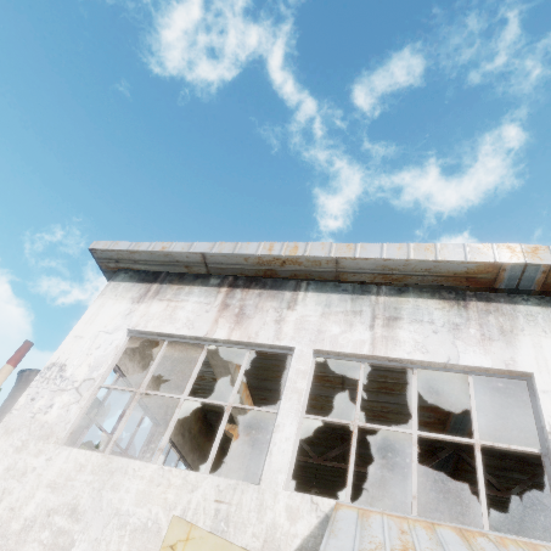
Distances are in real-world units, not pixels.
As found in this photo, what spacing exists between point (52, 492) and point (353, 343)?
559 cm

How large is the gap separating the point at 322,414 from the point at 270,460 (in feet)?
24.8

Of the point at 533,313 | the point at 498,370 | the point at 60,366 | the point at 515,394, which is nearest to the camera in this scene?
the point at 498,370

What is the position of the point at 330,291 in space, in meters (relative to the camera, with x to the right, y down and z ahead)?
(1.19, 0.39, 8.45)

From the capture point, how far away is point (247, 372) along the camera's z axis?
479 inches

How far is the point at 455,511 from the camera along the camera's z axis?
1614 cm

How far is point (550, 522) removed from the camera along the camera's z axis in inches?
571

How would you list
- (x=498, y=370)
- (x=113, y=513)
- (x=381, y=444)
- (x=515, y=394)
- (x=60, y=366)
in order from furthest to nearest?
1. (x=381, y=444)
2. (x=515, y=394)
3. (x=60, y=366)
4. (x=498, y=370)
5. (x=113, y=513)

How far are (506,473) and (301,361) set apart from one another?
10877mm

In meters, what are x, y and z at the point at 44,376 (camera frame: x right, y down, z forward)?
(-4.63, 2.06, 7.72)

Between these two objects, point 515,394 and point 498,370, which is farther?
point 515,394

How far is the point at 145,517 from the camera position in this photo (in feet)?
17.8

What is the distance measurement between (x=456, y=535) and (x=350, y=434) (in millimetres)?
9195

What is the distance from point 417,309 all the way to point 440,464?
9.13 metres

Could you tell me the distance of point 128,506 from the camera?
18.3ft

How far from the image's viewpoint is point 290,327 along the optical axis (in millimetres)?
7814

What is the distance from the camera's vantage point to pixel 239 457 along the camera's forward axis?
10.2m

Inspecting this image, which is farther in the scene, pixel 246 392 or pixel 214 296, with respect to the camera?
pixel 246 392

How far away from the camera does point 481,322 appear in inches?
286

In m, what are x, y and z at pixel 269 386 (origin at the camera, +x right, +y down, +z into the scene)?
(-0.20, 3.67, 12.44)

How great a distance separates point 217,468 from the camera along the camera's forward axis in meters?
16.2

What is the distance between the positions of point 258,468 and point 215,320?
24.4 ft

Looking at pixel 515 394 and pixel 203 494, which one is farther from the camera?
pixel 515 394
